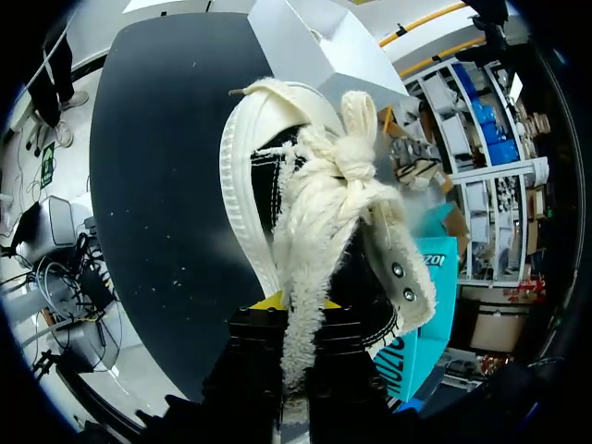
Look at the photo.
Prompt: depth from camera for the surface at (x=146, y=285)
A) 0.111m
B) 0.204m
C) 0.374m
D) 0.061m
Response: B) 0.204m

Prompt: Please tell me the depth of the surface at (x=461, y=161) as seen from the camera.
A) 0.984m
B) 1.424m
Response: B) 1.424m

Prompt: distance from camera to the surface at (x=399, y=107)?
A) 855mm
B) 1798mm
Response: B) 1798mm

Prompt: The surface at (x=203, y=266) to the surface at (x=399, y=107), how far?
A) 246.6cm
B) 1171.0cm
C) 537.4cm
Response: A) 246.6cm

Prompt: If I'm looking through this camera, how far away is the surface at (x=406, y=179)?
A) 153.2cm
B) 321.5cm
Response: A) 153.2cm

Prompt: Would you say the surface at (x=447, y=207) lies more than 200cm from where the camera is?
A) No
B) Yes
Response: A) No

